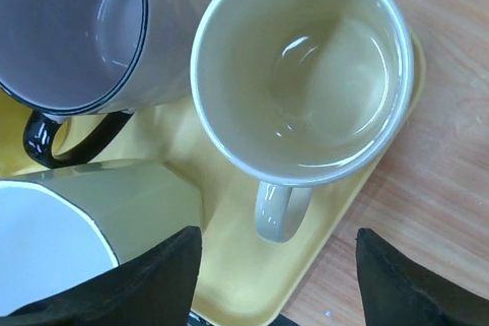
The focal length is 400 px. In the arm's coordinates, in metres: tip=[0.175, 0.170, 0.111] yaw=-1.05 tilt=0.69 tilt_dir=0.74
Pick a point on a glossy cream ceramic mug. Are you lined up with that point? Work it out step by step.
Glossy cream ceramic mug: pixel (302, 57)
Spot straight below the gripper: (288, 221)
Error right in the picture ≈ -0.005 m (as if seen from straight overhead; perspective puts the point's pixel right of the landing spot)
Error up in the picture ≈ 0.077 m
Picture right, in the arm's axes = (cos(yaw), sin(yaw)) = (cos(-1.05), sin(-1.05)) = (0.498, -0.867)
Picture up, in the arm's axes = (-sin(yaw), cos(yaw)) = (0.867, 0.498)
Move = error right × picture right + error up × picture up = -0.005 × (0.498, -0.867) + 0.077 × (0.867, 0.498) = (0.064, 0.043) m
New position = tip + move = (0.175, 0.170) + (0.064, 0.043) = (0.239, 0.213) m
Distance to move = √(0.064² + 0.043²) = 0.077 m
Lined up (within 0.02 m)? 0.077 ≥ 0.02, so no
